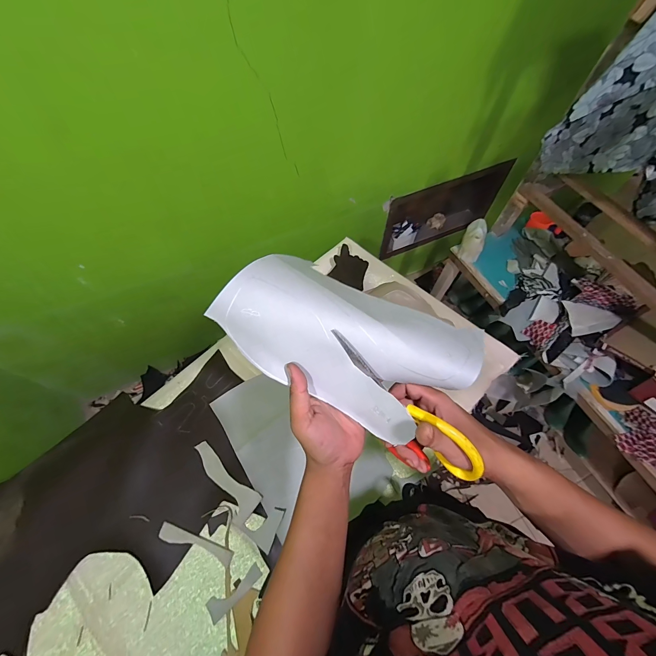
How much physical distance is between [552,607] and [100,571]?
773 mm

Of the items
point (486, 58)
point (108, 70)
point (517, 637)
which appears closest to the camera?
point (517, 637)

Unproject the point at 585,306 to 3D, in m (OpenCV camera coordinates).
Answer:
(0.763, -0.065, 0.933)

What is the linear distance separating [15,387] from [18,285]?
415mm

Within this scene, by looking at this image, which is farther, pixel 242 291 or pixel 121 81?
pixel 121 81

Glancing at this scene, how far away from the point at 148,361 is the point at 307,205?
1.008m

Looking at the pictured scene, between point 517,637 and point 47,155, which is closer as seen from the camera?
point 517,637

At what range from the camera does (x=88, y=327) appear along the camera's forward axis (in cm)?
112.2

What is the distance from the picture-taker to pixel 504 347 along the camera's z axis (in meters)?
0.833

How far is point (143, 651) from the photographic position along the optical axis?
56.6 centimetres

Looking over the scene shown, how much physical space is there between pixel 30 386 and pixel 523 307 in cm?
169.9

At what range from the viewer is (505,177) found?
143.9cm

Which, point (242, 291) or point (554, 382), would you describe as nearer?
point (242, 291)

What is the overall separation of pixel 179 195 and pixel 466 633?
0.995 meters

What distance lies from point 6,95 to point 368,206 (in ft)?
3.319

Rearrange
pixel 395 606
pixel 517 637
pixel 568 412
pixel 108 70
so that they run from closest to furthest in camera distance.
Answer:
pixel 517 637 → pixel 395 606 → pixel 108 70 → pixel 568 412

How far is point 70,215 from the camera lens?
31.08 inches

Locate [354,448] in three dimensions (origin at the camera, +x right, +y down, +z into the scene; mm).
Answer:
(29, 132, 346)

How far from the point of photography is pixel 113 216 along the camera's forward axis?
82.6cm

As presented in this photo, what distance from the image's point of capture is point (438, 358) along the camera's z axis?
348 mm

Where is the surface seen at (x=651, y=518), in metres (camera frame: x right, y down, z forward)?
(1.083, 0.638, 1.055)

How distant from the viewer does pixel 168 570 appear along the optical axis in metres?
0.617

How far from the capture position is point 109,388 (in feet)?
4.689
